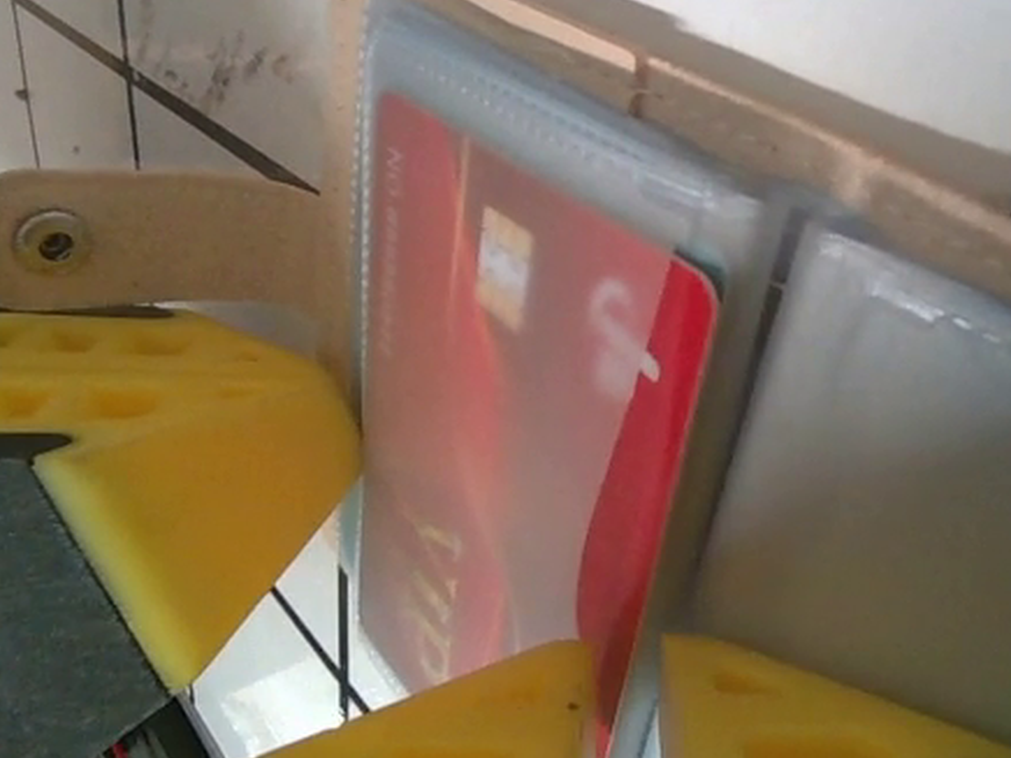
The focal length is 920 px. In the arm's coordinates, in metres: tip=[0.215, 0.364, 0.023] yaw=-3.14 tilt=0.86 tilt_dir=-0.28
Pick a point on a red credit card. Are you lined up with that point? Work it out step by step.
Red credit card: pixel (541, 334)
Going straight down, the gripper lands at: (629, 683)
Offset right in the image ≈ -0.011 m
Offset up in the image ≈ 0.035 m
Image right, in the arm's axes = (cos(yaw), sin(yaw)) = (cos(-3.14), sin(-3.14)) = (-1.000, -0.002)
Image up, in the arm's axes = (-sin(yaw), cos(yaw)) = (0.002, -1.000)
Move = offset right × image right + offset up × image up = -0.011 × (-1.000, -0.002) + 0.035 × (0.002, -1.000) = (0.011, -0.035) m
Goal = tip + move = (0.215, 0.364) + (0.011, -0.035) = (0.226, 0.329) m
Distance to move = √(0.011² + (-0.035)²) = 0.037 m
Lined up (within 0.02 m)? 0.037 ≥ 0.02, so no
